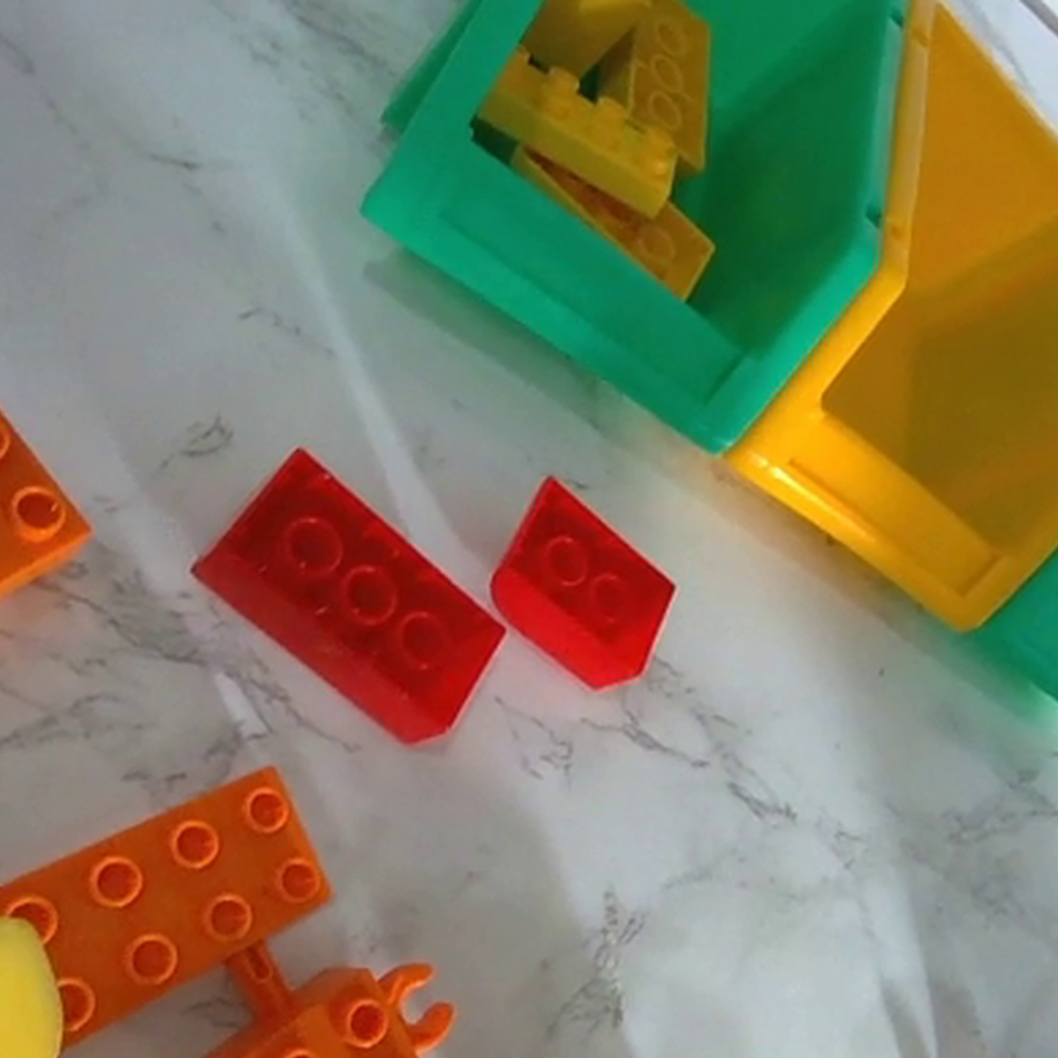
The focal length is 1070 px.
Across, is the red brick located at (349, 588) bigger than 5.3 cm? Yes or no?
No.
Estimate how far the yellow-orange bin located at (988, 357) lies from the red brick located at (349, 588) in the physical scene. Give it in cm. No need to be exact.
Close to 29 cm.
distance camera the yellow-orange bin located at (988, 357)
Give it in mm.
Maybe 407 mm.
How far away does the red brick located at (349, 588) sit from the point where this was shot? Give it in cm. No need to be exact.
I'd say 23 cm.
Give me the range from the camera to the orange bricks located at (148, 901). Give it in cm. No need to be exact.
The orange bricks located at (148, 901) sits about 20 cm away.
